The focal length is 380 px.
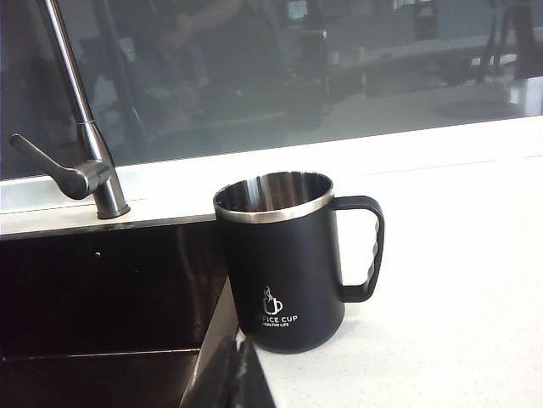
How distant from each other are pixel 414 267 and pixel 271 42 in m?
0.38

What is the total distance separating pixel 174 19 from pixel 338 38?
23.7 centimetres

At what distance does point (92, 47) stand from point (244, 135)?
259 mm

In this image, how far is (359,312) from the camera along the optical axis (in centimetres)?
30.1

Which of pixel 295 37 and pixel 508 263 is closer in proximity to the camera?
pixel 508 263

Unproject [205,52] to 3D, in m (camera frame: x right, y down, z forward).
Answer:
(-0.104, -0.221, 0.571)

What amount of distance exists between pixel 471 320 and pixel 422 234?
13.9cm

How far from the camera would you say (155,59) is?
0.58m

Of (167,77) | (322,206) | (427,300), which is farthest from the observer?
(167,77)

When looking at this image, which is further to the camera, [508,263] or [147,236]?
[147,236]

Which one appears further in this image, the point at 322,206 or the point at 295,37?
the point at 295,37

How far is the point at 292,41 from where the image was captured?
55.5 centimetres

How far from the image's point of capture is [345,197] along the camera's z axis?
0.866 ft

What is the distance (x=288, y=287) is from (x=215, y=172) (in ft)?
1.32

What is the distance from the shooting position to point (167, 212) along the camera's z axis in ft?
1.86

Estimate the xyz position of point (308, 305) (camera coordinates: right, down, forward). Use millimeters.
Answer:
(21, 68, 255)

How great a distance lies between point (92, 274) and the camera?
54.1 centimetres

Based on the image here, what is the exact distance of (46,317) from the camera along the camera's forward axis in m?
0.57

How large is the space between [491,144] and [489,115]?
0.140ft

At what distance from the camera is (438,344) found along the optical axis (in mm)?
260

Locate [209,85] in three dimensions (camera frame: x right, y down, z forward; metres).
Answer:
(-0.102, -0.178, 0.588)

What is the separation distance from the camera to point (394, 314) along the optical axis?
0.967 feet

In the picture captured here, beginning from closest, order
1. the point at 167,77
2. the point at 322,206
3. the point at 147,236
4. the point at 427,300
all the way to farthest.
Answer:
1. the point at 322,206
2. the point at 427,300
3. the point at 147,236
4. the point at 167,77
